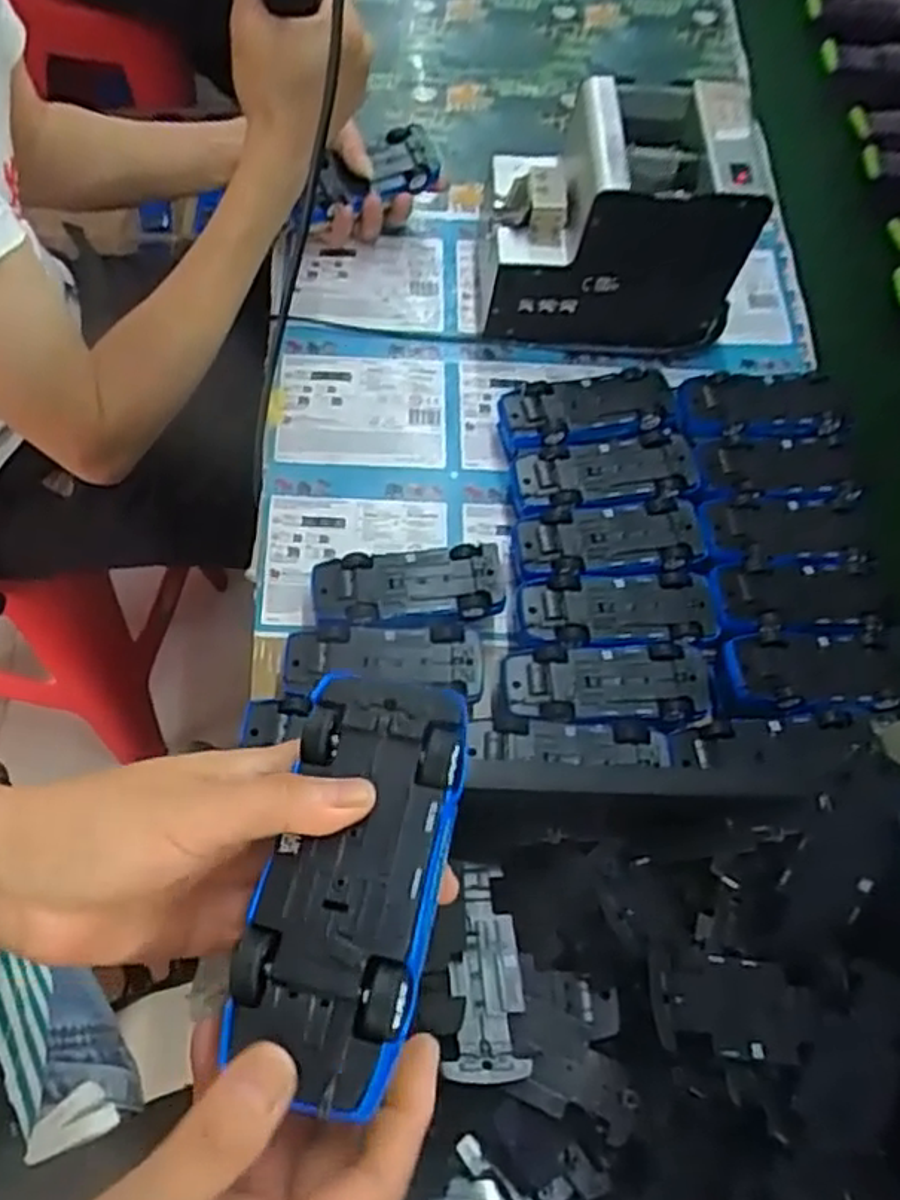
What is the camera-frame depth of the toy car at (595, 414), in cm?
69.9
